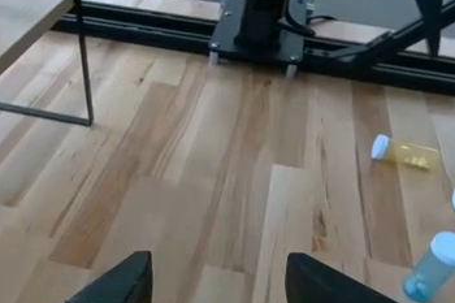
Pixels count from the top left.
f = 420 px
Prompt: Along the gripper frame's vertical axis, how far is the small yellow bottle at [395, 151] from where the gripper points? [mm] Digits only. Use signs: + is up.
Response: -50

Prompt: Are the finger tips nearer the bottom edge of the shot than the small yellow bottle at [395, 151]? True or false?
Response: True

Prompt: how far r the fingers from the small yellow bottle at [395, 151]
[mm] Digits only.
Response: 408

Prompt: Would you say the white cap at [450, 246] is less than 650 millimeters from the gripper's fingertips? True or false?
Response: True

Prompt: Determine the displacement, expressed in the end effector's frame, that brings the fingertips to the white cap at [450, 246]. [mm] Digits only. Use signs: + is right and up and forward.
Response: 176, -78, 173

